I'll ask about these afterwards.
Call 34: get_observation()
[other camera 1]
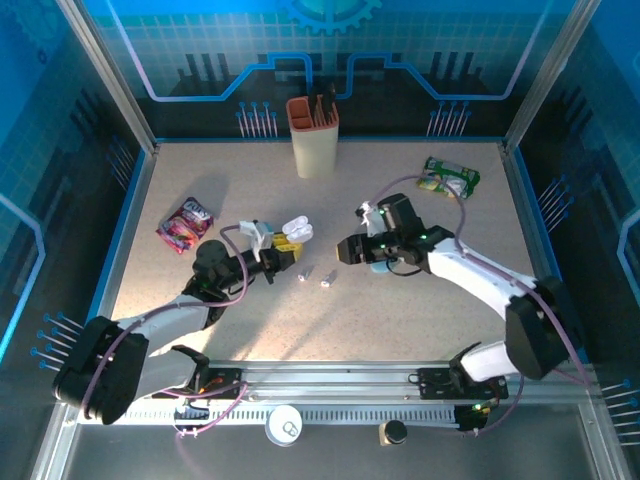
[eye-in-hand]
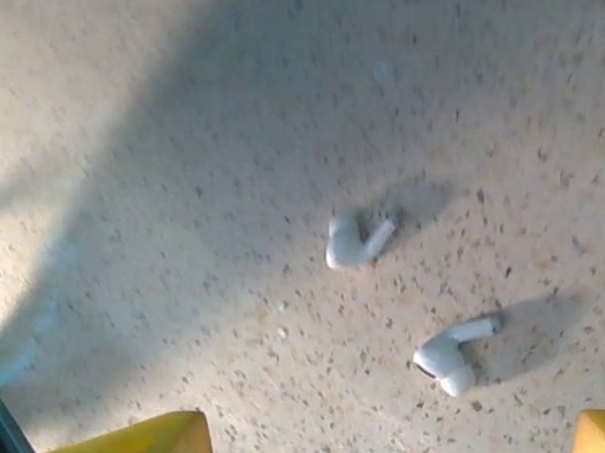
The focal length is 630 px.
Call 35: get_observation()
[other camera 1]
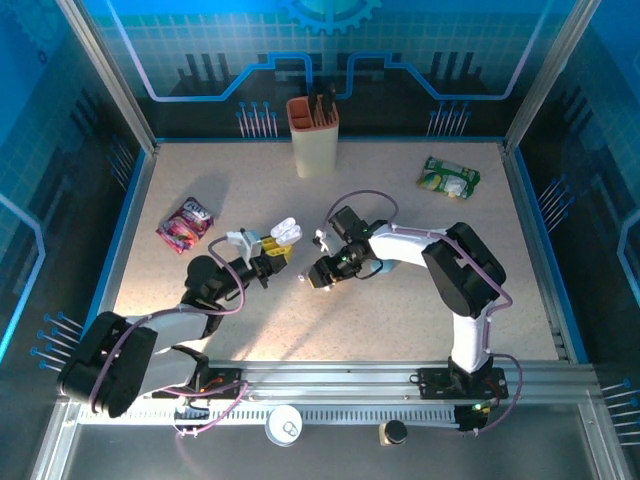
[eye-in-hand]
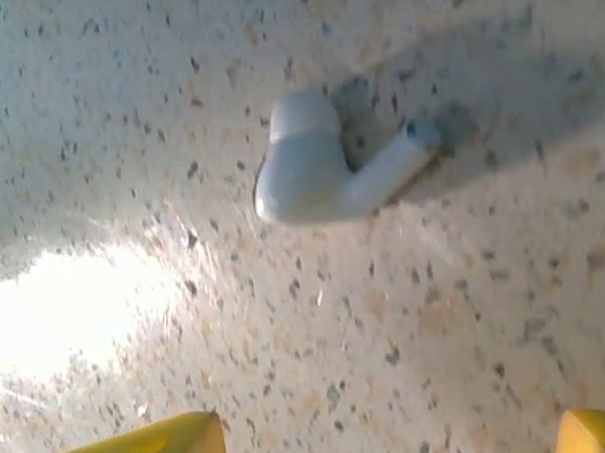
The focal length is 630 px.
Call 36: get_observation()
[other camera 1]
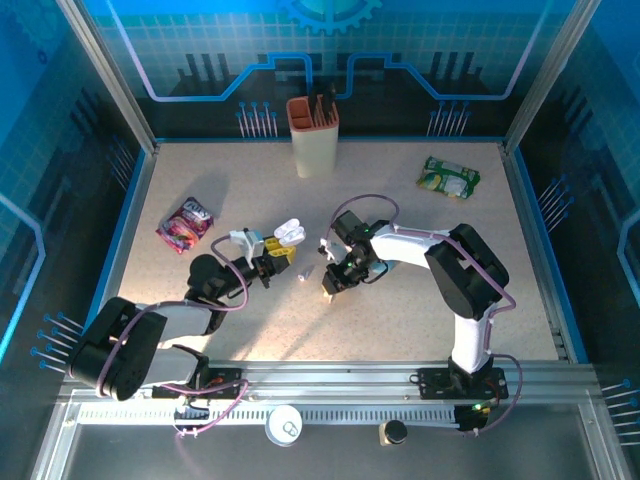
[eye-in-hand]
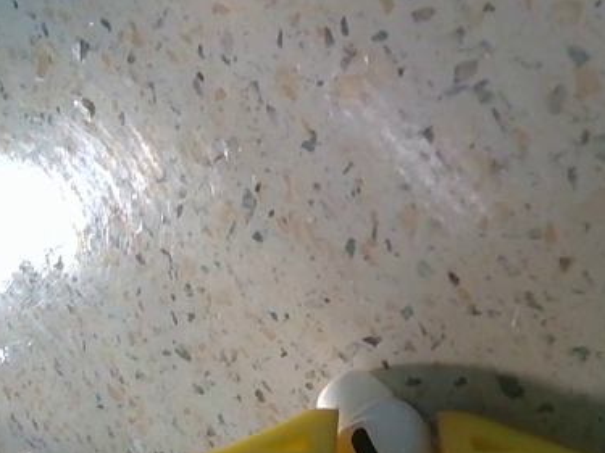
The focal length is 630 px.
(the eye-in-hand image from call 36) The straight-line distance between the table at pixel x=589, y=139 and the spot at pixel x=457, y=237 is 2.3cm.
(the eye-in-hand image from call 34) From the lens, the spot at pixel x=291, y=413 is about 27.2cm away.
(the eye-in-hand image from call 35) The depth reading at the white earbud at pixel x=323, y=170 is 10.1cm.
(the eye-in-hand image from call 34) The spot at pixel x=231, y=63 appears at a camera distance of 32.3cm.
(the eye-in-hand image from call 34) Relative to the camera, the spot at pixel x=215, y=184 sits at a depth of 32.0cm.
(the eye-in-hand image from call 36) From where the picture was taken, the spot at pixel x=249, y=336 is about 11.8cm away.
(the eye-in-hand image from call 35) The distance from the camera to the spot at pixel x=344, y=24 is 10.4cm.
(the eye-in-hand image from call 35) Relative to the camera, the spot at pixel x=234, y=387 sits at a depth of 14.1cm.
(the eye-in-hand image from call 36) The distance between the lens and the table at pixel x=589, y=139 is 6.9cm.
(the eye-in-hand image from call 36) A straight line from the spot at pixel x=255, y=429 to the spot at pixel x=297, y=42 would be 7.5cm long.
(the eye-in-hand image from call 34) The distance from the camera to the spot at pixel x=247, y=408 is 28.9cm.
